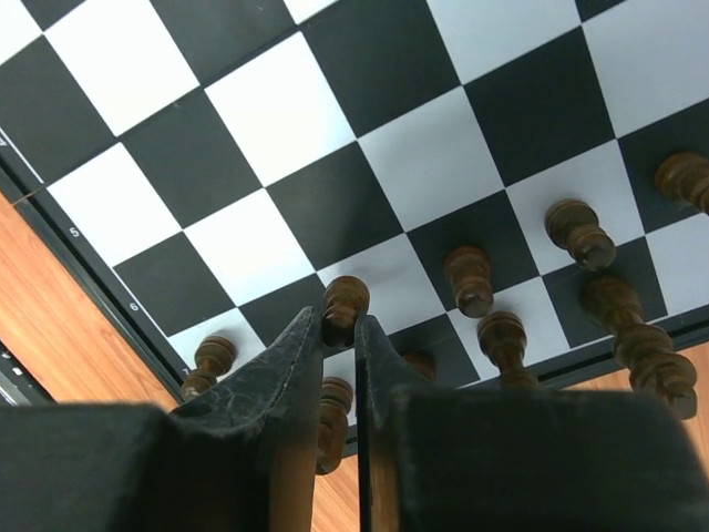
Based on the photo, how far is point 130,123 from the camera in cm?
15.5

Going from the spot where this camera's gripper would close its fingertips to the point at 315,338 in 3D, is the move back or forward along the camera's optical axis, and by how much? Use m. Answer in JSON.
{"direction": "back", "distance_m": 0.022}

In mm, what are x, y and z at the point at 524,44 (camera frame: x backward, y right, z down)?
(-134, 49, -63)

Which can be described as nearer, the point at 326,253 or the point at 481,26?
the point at 481,26

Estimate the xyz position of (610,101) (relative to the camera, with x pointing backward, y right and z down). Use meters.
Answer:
(-0.139, 0.076, -0.049)

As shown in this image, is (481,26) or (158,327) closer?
(481,26)

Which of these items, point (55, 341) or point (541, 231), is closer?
point (541, 231)

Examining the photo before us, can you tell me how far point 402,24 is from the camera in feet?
0.443

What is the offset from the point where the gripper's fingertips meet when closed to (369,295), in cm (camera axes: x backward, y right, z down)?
(-1.3, 1.0, -0.7)

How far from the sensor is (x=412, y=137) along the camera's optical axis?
0.149 meters

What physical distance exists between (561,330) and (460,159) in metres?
0.076

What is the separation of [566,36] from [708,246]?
0.086 meters

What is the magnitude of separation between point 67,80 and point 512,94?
14.0 centimetres

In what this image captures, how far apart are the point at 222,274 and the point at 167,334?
3.9 centimetres

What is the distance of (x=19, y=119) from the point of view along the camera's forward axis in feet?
0.519

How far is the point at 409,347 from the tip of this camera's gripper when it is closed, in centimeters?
4.7

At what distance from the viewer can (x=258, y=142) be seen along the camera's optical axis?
0.506ft

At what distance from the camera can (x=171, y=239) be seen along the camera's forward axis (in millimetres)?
173

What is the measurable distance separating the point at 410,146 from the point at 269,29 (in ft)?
0.178

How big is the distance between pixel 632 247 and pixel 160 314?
0.175m

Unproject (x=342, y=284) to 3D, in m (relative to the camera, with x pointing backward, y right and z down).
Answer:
(-0.161, -0.004, 0.006)

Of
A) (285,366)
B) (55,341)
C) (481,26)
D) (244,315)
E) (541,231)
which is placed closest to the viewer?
(285,366)

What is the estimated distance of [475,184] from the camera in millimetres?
154

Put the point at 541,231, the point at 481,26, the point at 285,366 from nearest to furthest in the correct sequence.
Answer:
1. the point at 285,366
2. the point at 481,26
3. the point at 541,231

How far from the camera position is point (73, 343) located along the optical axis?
226 millimetres

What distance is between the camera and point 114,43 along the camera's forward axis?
0.145 metres

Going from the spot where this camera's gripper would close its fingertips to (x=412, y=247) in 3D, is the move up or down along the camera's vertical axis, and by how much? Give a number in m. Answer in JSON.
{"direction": "up", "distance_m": 0.024}
